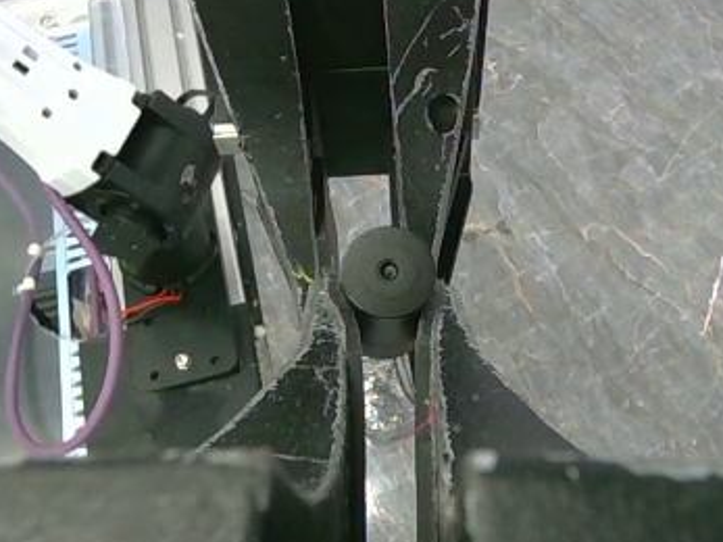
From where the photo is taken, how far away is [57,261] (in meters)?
0.608

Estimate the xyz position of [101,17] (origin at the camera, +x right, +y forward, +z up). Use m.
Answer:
(-0.234, 0.727, 0.228)

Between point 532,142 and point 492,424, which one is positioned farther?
point 532,142

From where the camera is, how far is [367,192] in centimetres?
62.2

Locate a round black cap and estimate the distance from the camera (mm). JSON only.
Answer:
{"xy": [384, 280], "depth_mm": 124}

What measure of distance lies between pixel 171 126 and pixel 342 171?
0.908 feet

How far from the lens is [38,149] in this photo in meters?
0.450

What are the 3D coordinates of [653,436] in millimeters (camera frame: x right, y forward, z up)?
(187, 522, -106)

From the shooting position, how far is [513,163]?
0.628m

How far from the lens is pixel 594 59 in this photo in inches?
26.54

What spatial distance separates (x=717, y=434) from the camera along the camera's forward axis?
520 millimetres

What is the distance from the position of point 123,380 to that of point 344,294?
0.463m

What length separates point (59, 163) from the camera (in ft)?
1.486

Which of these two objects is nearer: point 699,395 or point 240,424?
point 240,424

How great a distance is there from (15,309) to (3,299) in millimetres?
14

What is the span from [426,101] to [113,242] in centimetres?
35.8

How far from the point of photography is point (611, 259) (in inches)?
22.95

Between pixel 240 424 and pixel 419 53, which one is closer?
pixel 240 424
